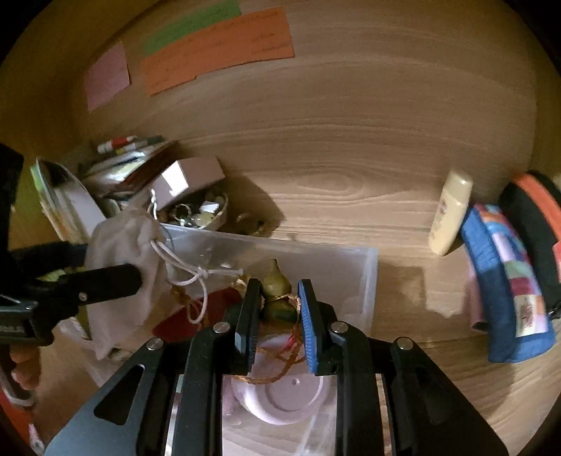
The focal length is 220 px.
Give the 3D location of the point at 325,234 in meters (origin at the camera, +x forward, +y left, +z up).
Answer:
(0.276, -0.063, -0.001)

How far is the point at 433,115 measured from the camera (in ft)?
0.511

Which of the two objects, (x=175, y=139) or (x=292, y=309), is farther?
(x=175, y=139)

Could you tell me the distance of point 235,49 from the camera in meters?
0.167

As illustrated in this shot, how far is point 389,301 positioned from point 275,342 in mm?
133

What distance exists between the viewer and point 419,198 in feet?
0.727

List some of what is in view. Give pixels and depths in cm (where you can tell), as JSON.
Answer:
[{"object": "tilted white box", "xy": [189, 179], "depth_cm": 21.6}, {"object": "cream bottle", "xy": [451, 210], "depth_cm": 17.1}, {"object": "small green-brown gourd charm", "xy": [277, 284], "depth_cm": 11.2}, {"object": "small dish", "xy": [210, 214], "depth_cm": 23.8}, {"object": "counter", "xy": [351, 196], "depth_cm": 25.1}, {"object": "clear plastic bin", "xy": [365, 270]}]

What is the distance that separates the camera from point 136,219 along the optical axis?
11.4 cm

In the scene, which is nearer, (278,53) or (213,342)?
(213,342)

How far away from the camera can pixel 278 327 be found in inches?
4.02

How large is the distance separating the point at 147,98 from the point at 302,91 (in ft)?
0.715

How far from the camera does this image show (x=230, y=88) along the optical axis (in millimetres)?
201

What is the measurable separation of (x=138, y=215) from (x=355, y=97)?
21.6 cm

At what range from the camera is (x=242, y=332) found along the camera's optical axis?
75 mm

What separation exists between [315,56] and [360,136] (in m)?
0.098

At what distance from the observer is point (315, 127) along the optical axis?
21.0 centimetres

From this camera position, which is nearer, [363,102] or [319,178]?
[363,102]

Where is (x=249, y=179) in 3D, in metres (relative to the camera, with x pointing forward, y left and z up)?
(0.274, 0.035, 0.071)
